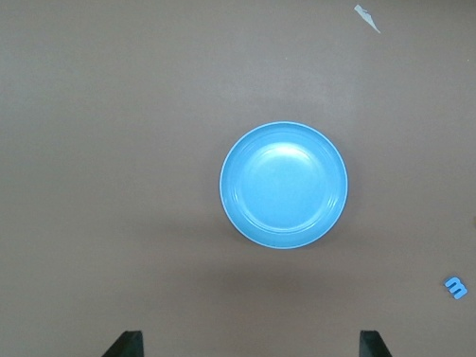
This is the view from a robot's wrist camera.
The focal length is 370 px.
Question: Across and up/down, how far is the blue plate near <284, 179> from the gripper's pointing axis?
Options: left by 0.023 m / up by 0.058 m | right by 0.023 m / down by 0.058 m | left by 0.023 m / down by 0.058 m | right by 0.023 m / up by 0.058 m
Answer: right by 0.023 m / up by 0.058 m

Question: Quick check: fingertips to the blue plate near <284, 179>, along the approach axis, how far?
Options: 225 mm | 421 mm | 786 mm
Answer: 421 mm

